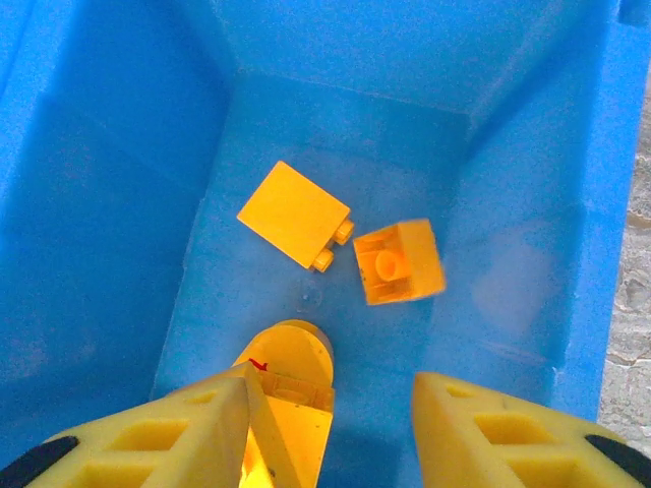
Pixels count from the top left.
Find the depth of the point at <61, 439>. Roughly is fine.
64 mm

The yellow lego at pixel <290, 367> closer than 200 mm to the lens?
yes

Is the distance from the camera to the point at <127, 112> greater than the distance to the point at <411, 87>?
no

How far does the camera sit from the point at <520, 264>? Roughly is fine.
115 mm

